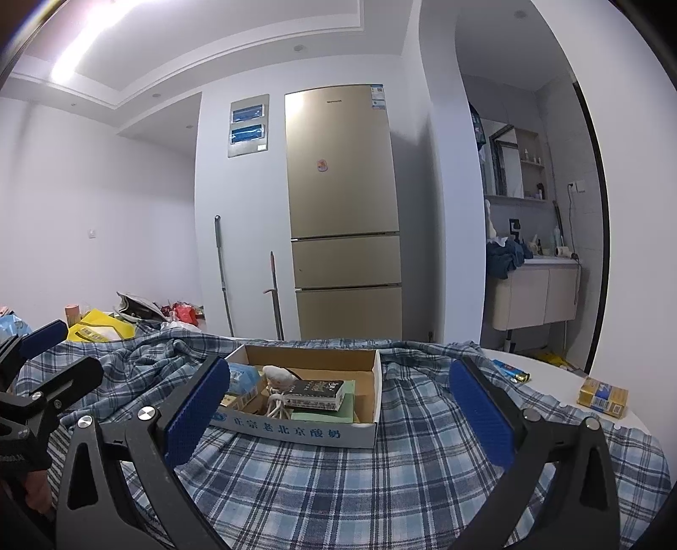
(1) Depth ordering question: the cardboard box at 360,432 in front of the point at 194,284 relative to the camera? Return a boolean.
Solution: True
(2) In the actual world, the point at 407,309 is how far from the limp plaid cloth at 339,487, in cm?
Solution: ~163.4 cm
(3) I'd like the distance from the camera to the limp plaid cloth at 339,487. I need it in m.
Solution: The camera is 0.188 m from the limp plaid cloth at 339,487.
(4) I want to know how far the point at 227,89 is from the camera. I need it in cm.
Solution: Its depth is about 159.2 cm.
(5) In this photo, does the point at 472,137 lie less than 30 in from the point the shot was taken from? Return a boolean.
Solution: False
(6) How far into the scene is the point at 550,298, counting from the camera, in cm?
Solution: Roughly 122.7 cm.
